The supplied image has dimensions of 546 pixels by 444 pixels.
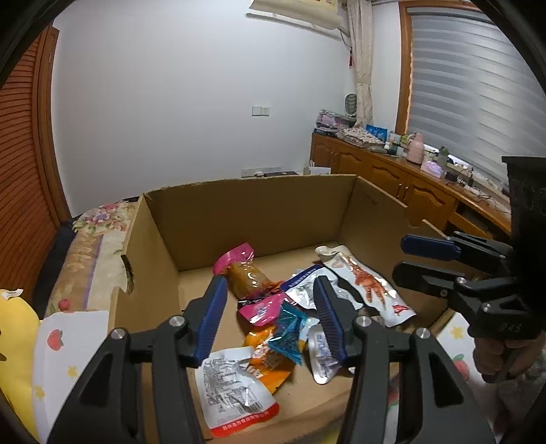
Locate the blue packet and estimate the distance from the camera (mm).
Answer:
(288, 333), 175 mm

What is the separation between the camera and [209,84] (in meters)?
1.406

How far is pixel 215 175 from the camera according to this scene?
1.896 meters

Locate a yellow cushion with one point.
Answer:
[14, 342]

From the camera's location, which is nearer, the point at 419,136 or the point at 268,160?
the point at 419,136

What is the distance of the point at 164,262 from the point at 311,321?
179mm

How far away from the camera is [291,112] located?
6.037 feet

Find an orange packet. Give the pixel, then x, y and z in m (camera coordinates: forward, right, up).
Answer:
(270, 369), at (0.161, -0.001, -0.132)

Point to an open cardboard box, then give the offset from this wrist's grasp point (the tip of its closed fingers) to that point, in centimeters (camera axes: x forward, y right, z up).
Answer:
(259, 219), offset (15.1, -1.5, 4.5)

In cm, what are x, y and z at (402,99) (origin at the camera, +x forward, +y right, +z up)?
(132.4, 117.1, 112.8)

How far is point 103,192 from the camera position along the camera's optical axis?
1446 mm

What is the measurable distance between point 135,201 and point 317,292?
3.830 ft

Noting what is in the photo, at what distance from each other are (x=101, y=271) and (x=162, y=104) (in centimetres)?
143.7

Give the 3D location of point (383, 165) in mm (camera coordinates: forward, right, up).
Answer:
(1342, 836, 453)

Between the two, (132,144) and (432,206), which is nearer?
(432,206)

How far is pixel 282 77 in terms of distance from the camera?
1598 millimetres

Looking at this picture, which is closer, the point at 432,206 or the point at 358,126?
the point at 432,206

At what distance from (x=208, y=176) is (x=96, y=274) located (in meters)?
1.504

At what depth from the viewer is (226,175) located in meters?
1.942

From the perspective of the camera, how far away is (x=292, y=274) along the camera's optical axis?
0.957ft

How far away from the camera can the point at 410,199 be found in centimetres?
118.9
